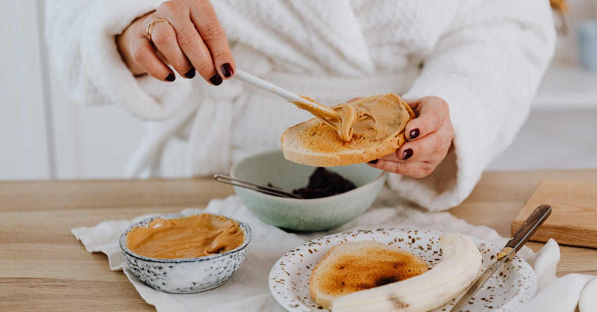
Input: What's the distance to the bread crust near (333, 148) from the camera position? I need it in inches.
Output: Approximately 29.8 inches.
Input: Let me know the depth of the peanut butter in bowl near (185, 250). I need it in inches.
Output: 28.7 inches.
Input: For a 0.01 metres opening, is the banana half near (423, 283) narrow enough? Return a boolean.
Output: false
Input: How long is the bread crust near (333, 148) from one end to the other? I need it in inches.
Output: It measures roughly 4.8 inches.
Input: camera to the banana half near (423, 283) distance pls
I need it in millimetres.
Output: The camera is 657 millimetres from the banana half near (423, 283).
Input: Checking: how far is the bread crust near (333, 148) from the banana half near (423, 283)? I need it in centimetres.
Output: They're about 16.0 centimetres apart.
